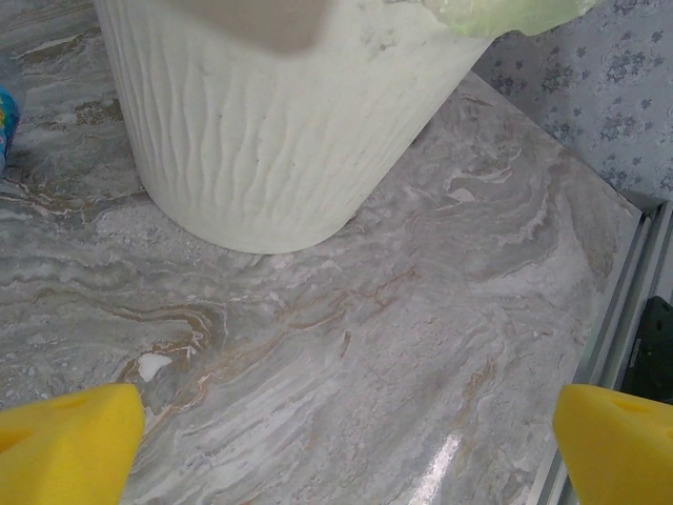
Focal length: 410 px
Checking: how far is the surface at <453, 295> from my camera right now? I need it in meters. 0.407 m
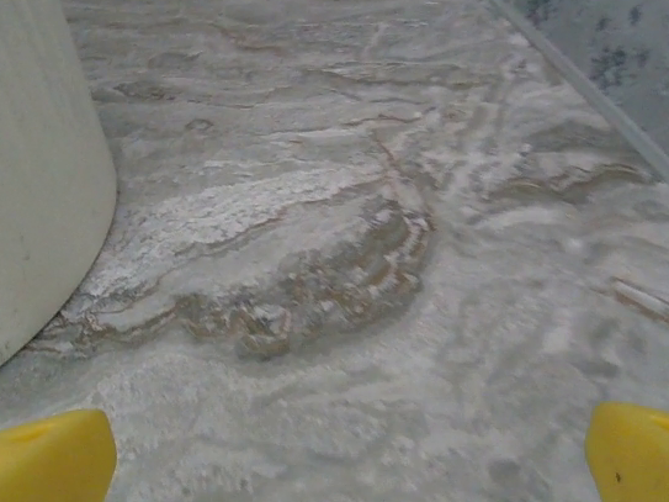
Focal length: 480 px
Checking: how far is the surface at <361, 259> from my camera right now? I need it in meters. 0.207 m
